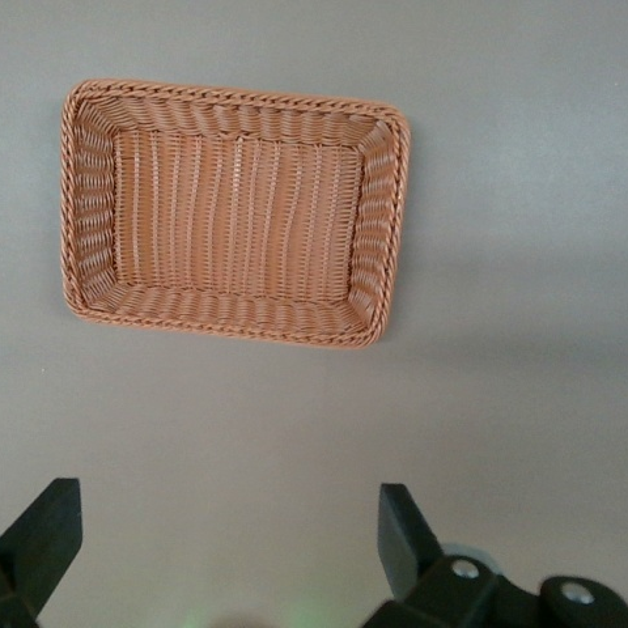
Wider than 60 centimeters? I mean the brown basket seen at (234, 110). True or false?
false
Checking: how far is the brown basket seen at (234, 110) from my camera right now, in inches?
19.9 inches
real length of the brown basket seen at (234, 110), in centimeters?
34.7 centimeters
